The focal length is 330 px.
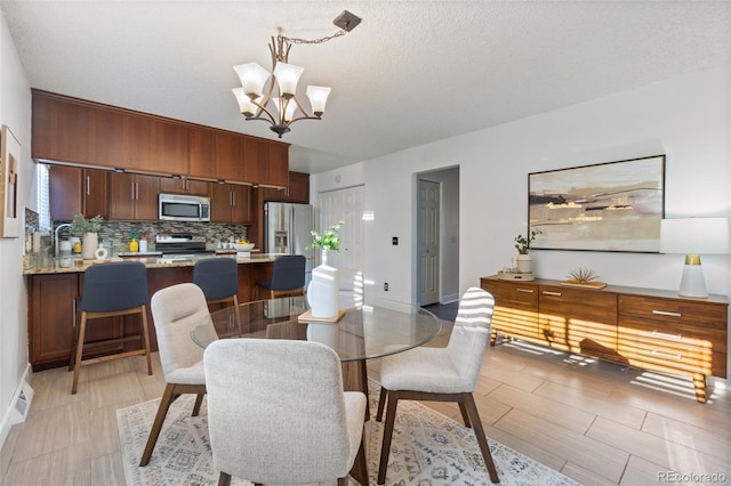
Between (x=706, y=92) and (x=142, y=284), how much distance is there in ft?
15.3

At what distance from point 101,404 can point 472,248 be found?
3.73m

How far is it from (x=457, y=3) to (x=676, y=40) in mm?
1536

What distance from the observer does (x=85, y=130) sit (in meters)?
3.19

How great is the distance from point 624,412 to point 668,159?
2019 mm

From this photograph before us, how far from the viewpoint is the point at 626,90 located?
2883 millimetres

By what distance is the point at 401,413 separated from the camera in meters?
2.16

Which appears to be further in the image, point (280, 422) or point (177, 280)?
point (177, 280)

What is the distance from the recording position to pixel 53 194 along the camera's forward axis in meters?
4.07

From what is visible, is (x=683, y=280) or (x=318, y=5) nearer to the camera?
(x=318, y=5)

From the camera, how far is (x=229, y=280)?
321cm

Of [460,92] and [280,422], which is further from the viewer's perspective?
[460,92]

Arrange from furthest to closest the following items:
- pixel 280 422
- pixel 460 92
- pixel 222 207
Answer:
1. pixel 222 207
2. pixel 460 92
3. pixel 280 422

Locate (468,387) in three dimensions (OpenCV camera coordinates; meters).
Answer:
(0.49, 0.68, 1.57)

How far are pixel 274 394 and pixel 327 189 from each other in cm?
585

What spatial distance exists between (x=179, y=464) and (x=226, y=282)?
1745mm

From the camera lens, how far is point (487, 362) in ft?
9.96

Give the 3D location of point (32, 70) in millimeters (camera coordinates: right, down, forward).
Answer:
(-2538, -1319, 2541)

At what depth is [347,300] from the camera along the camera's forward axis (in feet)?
8.57

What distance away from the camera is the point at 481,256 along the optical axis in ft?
13.0

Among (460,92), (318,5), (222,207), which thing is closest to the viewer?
(318,5)

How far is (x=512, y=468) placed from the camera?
5.41ft

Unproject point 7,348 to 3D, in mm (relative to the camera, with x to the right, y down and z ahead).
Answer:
(-2169, 640, 2020)
